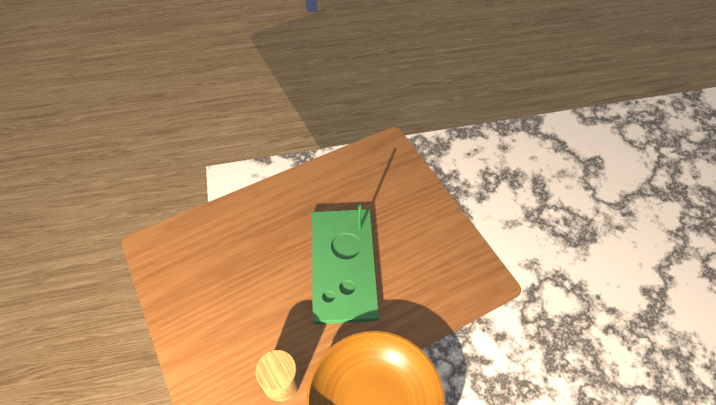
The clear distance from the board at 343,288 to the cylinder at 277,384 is 61 mm.
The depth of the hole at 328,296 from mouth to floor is 6 mm.
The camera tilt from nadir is 33°.
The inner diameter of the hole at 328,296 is 18 mm.
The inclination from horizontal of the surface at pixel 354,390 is 0°.
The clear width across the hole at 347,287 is 23 mm.
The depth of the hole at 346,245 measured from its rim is 5 mm.
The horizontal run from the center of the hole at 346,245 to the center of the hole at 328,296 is 83 mm.
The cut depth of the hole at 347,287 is 7 mm.
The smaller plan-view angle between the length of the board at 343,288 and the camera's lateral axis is 87°.
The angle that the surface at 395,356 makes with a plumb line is 51°.
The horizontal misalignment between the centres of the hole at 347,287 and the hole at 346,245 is 66 mm.
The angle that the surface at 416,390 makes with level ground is 32°.
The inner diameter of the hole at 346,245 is 45 mm.
